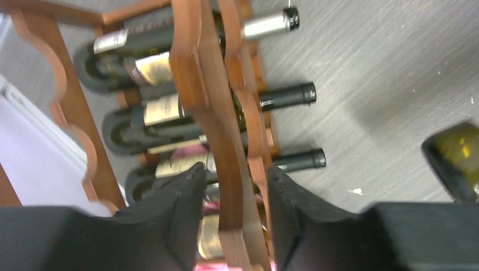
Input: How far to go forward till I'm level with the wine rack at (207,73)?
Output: approximately 2.1 cm
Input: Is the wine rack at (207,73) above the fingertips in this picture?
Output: yes
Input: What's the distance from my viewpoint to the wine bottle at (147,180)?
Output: approximately 35.6 cm
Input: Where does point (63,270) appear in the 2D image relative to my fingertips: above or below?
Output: below
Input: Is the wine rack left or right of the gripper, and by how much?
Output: left 1.4 cm
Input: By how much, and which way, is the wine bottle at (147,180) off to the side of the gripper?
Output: left 13.2 cm
